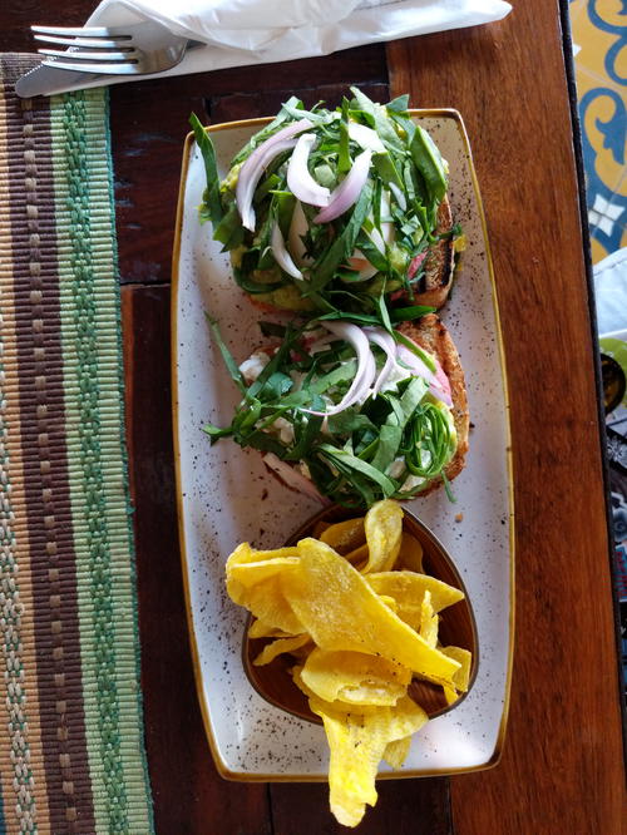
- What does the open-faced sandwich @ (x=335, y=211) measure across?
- 4.6 inches.
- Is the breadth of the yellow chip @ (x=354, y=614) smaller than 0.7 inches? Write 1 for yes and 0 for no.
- 0
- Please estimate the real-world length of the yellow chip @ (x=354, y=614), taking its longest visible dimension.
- 3.4 inches.
